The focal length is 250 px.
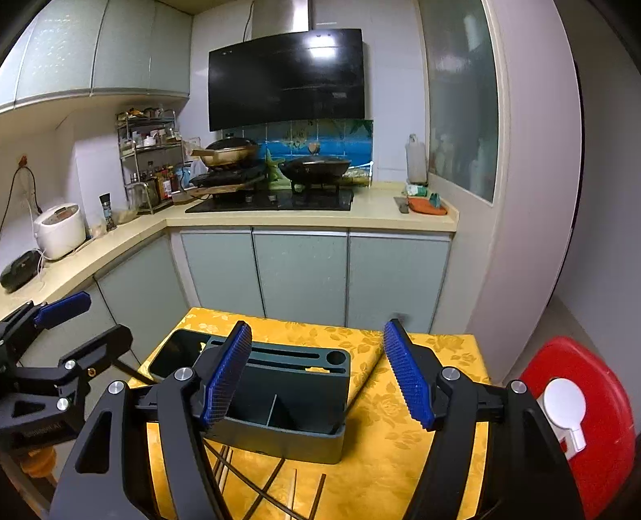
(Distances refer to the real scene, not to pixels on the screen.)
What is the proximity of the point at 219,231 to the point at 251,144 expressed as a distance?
455mm

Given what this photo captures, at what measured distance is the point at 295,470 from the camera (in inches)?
9.36

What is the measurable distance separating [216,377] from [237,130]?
1.500 metres

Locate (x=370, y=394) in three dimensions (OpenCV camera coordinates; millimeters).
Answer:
(80, 214, 352)

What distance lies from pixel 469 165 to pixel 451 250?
0.314 m

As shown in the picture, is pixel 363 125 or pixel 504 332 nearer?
pixel 504 332

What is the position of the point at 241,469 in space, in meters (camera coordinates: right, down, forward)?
(-0.104, 0.280, 0.232)

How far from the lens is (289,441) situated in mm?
212

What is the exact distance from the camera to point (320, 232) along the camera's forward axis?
884 mm

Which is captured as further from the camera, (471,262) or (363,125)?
(363,125)

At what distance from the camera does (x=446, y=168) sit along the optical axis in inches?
35.67

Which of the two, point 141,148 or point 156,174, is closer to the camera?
point 141,148

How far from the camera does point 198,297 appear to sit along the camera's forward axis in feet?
3.720

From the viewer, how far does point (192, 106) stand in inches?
47.62

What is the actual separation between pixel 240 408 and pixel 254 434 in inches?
2.30

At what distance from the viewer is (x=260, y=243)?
0.939 meters

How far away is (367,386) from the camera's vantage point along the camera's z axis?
1.207ft
